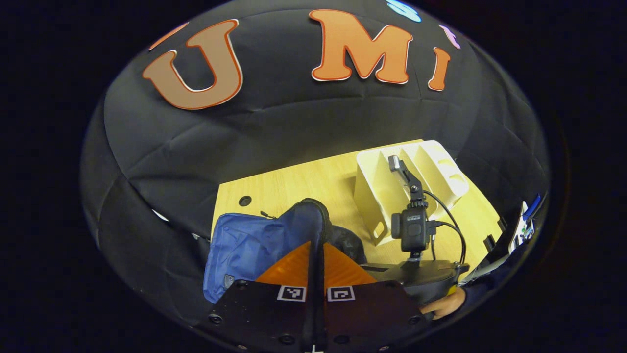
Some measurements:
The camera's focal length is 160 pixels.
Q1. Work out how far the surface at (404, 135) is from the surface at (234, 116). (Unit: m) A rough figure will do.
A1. About 0.75 m

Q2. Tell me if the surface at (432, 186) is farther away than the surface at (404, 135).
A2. No

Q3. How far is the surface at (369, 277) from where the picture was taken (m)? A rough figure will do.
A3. About 0.08 m

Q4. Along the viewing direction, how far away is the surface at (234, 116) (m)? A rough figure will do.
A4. About 0.39 m

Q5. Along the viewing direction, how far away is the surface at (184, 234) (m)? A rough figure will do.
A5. About 0.56 m

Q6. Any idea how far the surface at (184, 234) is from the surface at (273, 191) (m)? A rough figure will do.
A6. About 0.58 m

